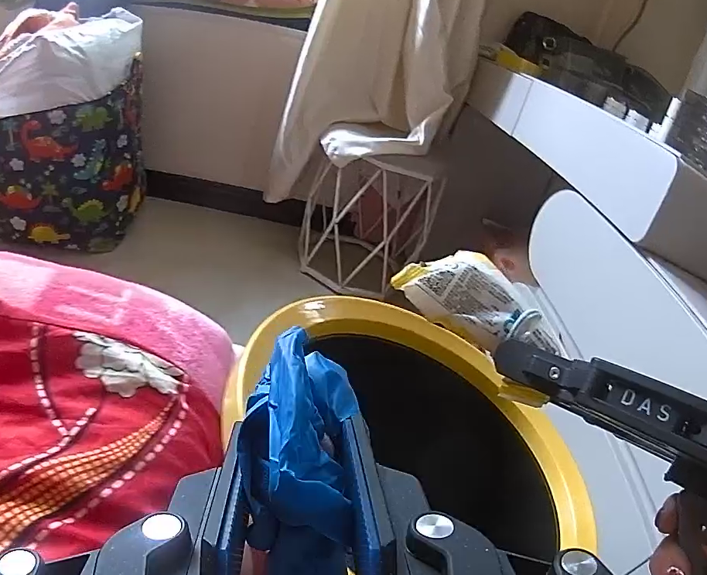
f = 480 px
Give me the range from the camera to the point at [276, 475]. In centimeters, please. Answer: Roughly 9.0cm from the viewpoint.
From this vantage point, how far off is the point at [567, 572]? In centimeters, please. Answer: Estimated at 6.4cm.
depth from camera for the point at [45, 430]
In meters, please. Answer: I'd estimate 0.220m.
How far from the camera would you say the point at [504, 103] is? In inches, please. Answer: Maybe 40.3in.
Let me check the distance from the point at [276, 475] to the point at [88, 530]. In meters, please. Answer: Straight line: 0.170m.
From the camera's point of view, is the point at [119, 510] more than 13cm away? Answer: Yes.
